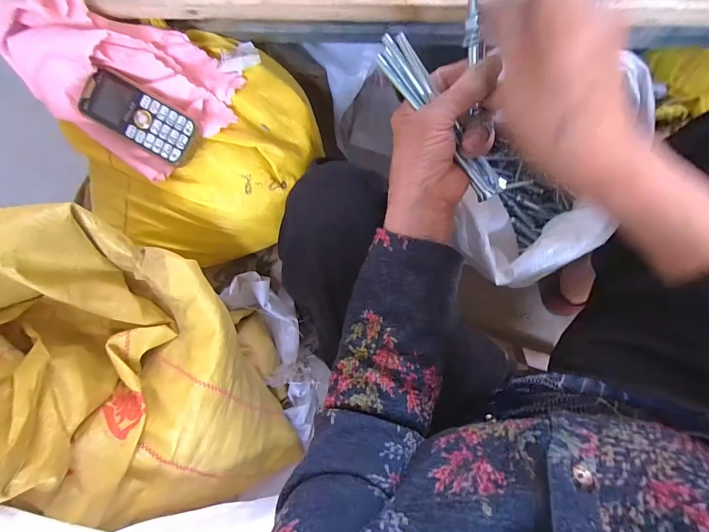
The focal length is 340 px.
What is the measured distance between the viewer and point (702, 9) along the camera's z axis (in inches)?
10.15

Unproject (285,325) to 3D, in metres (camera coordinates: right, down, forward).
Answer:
(-0.105, 0.090, 0.514)

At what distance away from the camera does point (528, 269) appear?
0.395 m

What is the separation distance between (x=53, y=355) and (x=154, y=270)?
119mm

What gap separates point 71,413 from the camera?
0.298 m

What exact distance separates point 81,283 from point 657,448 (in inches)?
19.00

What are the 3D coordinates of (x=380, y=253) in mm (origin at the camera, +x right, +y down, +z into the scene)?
(22, -11, 280)

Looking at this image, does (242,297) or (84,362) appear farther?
(242,297)

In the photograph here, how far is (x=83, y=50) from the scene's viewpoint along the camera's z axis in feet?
1.182

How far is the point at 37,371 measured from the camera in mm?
296

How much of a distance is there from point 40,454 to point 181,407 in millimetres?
101

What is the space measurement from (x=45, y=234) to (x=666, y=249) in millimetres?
468

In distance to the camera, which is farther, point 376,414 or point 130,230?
point 130,230

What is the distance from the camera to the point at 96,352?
36.3 cm

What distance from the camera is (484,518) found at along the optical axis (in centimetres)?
17.5

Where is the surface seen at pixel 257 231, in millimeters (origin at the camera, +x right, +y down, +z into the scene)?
(-122, -43, 426)

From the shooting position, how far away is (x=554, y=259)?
0.392 metres

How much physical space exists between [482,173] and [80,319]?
42.8 centimetres

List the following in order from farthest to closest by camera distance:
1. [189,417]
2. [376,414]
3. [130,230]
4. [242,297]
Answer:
[242,297] > [130,230] > [189,417] > [376,414]

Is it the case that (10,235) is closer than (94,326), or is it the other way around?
(10,235)

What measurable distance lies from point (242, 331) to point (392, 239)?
0.303 meters

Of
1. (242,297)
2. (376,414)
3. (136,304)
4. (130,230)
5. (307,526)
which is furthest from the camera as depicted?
(242,297)

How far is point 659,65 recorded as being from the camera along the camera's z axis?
536 mm
